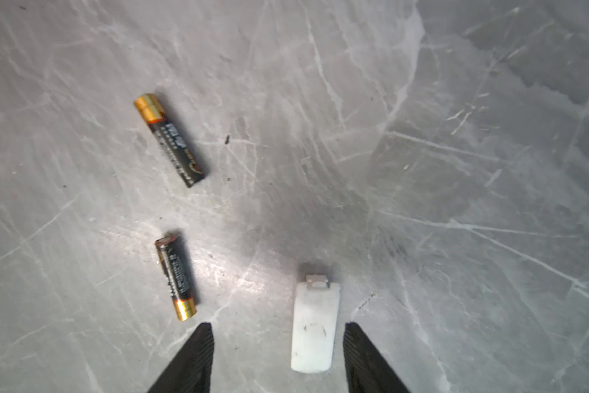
State the lateral offset of the small white cover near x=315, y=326 with respect to the gripper tips.
A) right: 20 mm
B) left: 20 mm
Answer: A
gripper pushed 15 mm where it points... still short of the small white cover?
A) No
B) Yes
Answer: B
